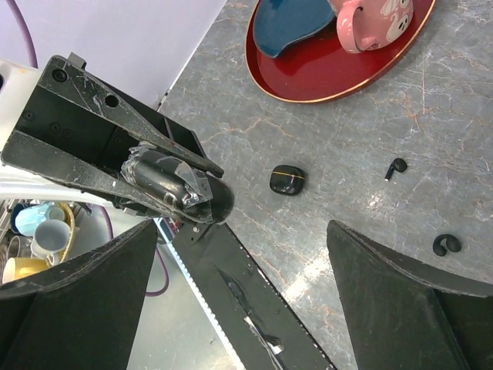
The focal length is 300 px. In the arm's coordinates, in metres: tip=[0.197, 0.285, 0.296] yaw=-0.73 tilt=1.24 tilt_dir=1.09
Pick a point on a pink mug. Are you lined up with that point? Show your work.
Pink mug: at (370, 25)
Going straight down, the gripper lands at: (377, 256)
Gap right in the image ≈ 0.045 m (as if seen from straight overhead; perspective puts the point's pixel left of the landing spot)
Gap up in the image ≈ 0.268 m
Image right, in the arm's axes = (cos(yaw), sin(yaw)) = (cos(-0.73), sin(-0.73)) = (0.745, -0.667)
Image up, in the arm's axes = (-sin(yaw), cos(yaw)) = (0.667, 0.745)
Move = gap right * image right + gap up * image up = 0.045 * (0.745, -0.667) + 0.268 * (0.667, 0.745) = (0.212, 0.170) m
New position = tip + move = (0.197, 0.285) + (0.212, 0.170) = (0.409, 0.455) m
Distance to move = sqrt(0.212^2 + 0.170^2) = 0.272 m
Lined up (within 0.02 m)? 0.272 >= 0.02, so no
